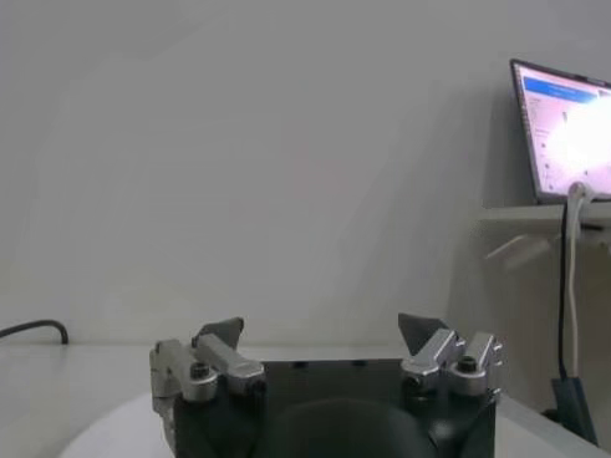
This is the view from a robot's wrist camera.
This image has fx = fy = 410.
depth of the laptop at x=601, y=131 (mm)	756
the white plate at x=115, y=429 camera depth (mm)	284
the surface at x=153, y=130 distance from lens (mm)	576
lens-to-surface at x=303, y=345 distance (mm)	653
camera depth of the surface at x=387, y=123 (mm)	706
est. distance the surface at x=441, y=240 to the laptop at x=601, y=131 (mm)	367
